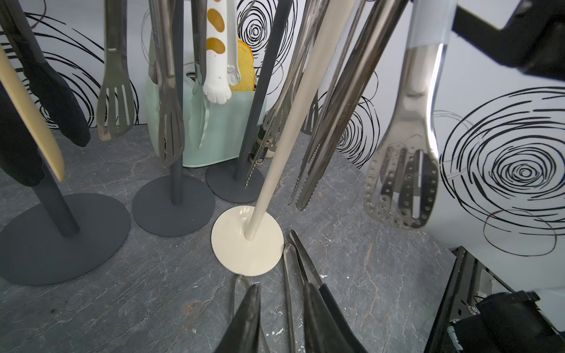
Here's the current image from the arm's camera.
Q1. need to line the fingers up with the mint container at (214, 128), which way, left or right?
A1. Left

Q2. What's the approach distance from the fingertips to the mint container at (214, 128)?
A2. 13.6 inches

